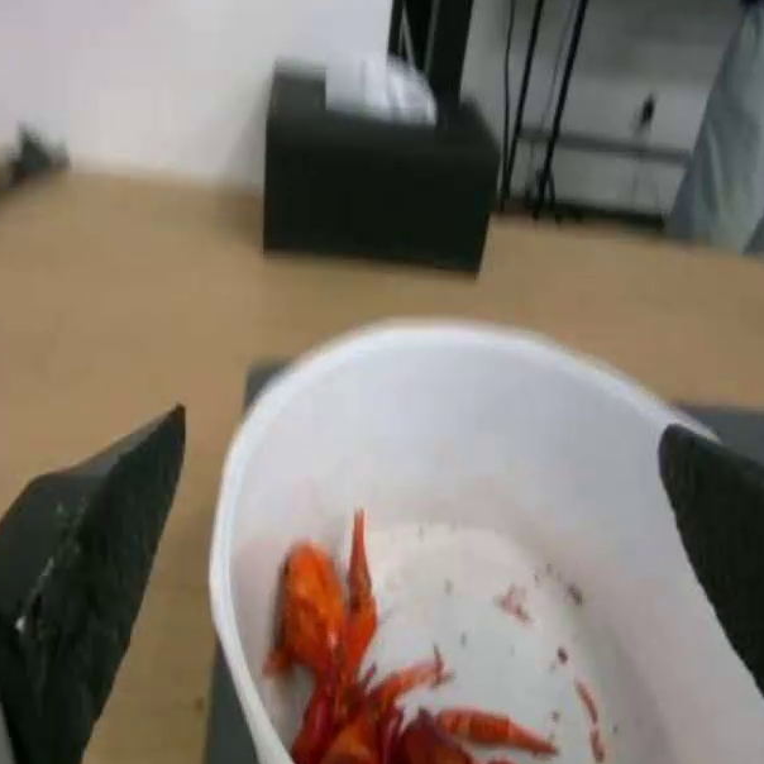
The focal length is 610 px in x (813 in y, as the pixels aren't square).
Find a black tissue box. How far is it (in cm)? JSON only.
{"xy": [358, 186], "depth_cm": 52.2}
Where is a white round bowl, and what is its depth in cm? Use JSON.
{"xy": [493, 452], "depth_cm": 33.6}
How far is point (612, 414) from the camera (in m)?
0.311
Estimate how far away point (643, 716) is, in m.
0.287
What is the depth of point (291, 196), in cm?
52.1
